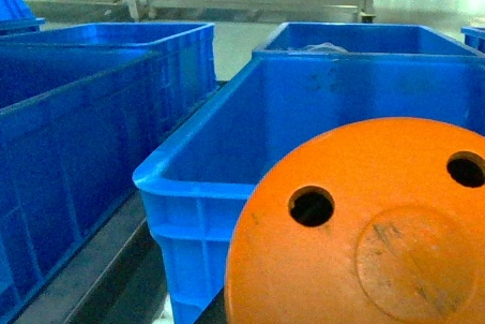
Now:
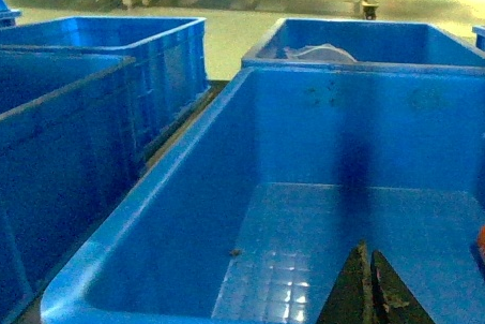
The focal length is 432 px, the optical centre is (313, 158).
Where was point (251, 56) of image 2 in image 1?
[259, 48]
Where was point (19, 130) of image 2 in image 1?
[74, 100]
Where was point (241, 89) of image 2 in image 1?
[253, 73]
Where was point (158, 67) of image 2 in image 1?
[175, 64]
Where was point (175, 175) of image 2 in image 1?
[209, 121]
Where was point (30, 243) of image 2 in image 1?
[80, 196]
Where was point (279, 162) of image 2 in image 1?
[286, 141]
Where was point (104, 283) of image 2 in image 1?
[169, 176]
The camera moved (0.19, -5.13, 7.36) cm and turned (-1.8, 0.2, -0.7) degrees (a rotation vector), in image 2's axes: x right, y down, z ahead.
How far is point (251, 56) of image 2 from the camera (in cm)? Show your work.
Match in image 1: (259, 48)
Lens distortion: small
Without the rotation = (259, 48) rotated by (1.8, -0.2, 0.7) degrees = (258, 33)
Disparity in y = 33 - 56 = -23 px
Pixels from centre = 33 - 158 = -125 px
Depth = (focal length * move down - pixels from centre * move ahead) / disparity = (432 * (-5.13) - (-125) * 7.36) / (-23) = (-2216.16 - (-920)) / (-23) = -1296.16 / (-23) = 56.4 cm
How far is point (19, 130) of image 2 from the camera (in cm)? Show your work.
Match in image 1: (74, 100)
Lens distortion: small
Without the rotation = (74, 100) rotated by (1.8, -0.2, 0.7) degrees = (72, 83)
Disparity in x = 72 - 19 = 53 px
Pixels from centre = 72 - 313 = -241 px
Depth = (focal length * move right - pixels from centre * move ahead) / disparity = (432 * 0.19 - (-241) * 7.36) / 53 = (82.08 - (-1773.76)) / 53 = 1855.84 / 53 = 35.0 cm
